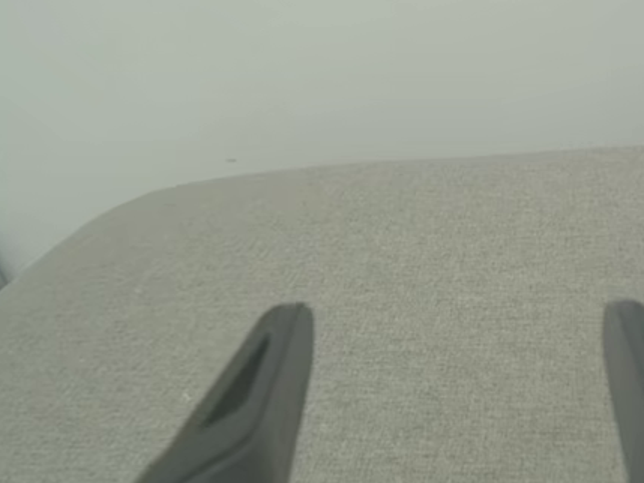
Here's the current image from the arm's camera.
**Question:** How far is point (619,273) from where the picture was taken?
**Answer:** 0.315 metres

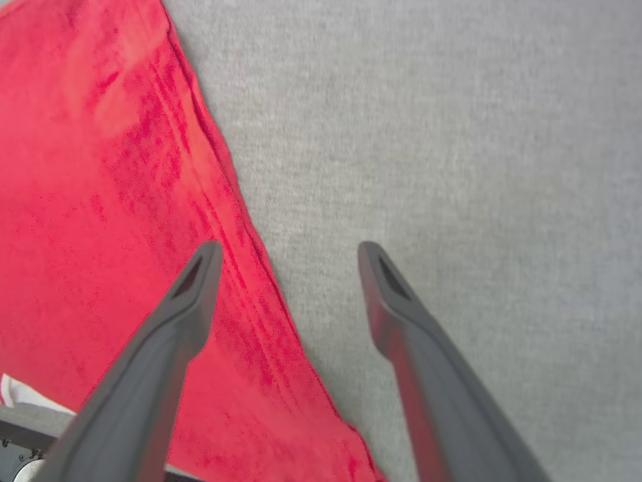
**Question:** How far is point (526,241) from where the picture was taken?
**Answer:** 0.165 metres

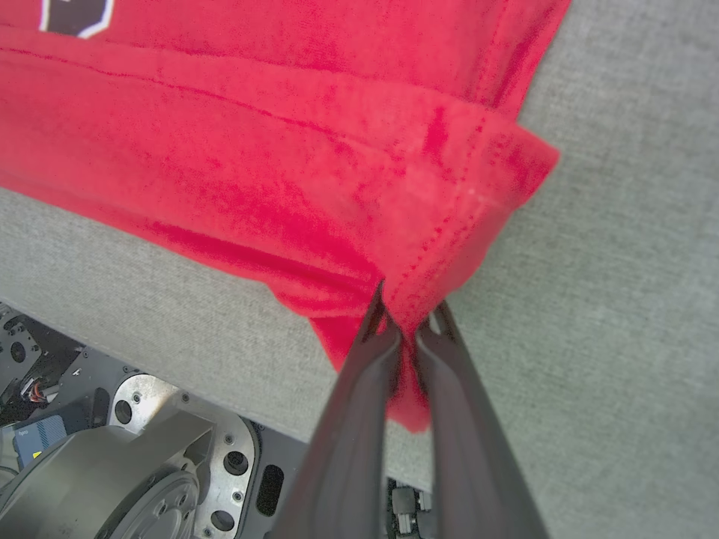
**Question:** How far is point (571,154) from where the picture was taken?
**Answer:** 0.096 metres

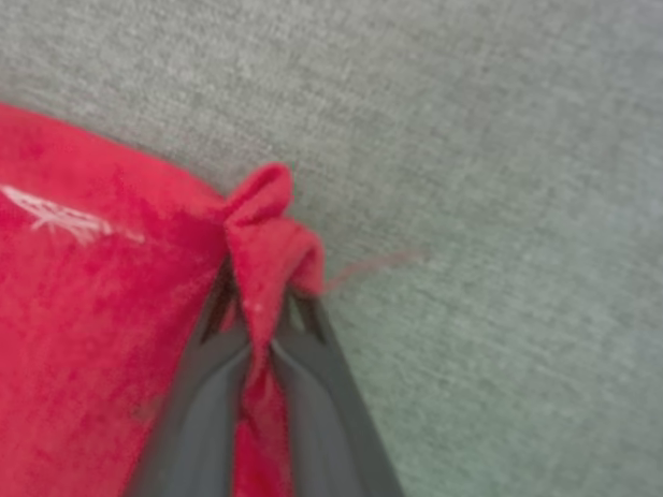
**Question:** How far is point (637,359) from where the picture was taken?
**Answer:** 0.112 metres

